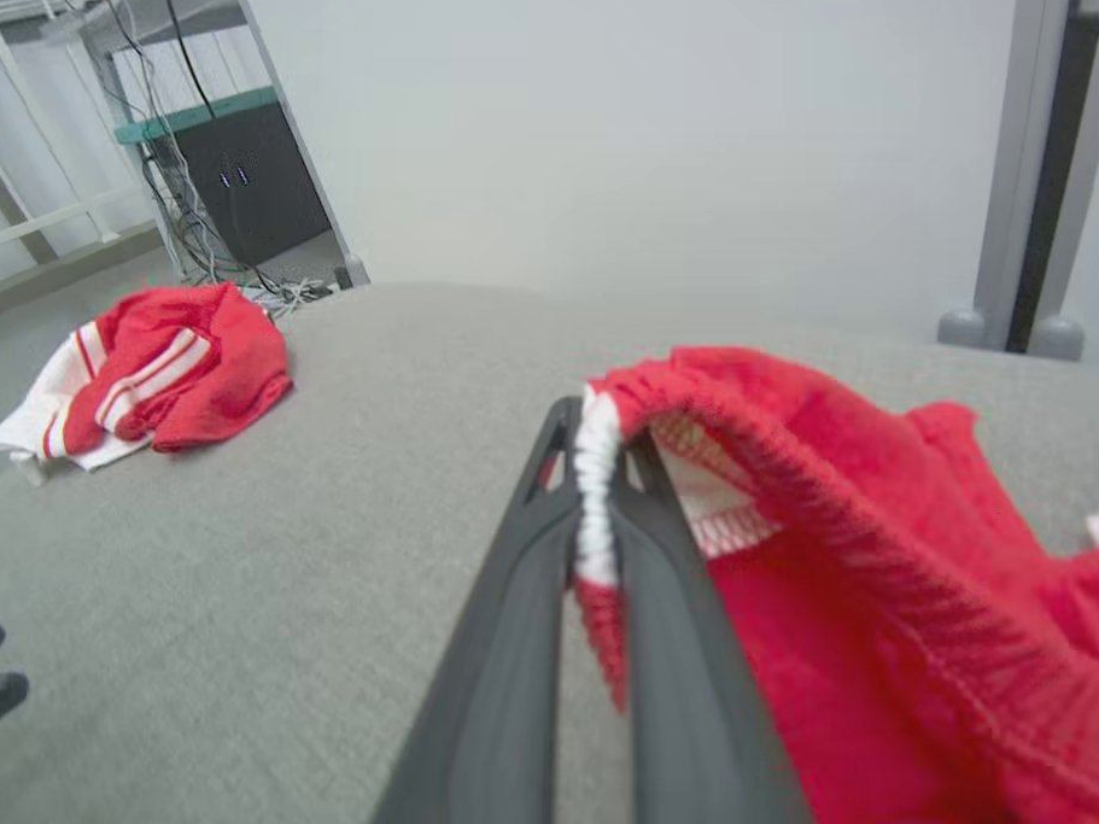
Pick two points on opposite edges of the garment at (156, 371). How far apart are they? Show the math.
Actual size ~ 17.7 cm
Opposite edges: (22, 402), (282, 342)
Apparent size = sqrt((282 - 22)**2 + (402 - 342)**2) = 267 px
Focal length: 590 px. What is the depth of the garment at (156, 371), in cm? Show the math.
Depth = focal length * actual size / apparent size = 590 * 17.7 / 267 = 39.1 cm
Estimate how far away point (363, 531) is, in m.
0.260
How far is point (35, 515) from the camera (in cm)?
31.9
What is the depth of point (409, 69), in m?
0.784
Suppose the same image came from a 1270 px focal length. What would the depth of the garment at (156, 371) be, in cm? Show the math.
Depth = focal length * actual size / apparent size = 1270 * 17.7 / 267 = 84.2 cm
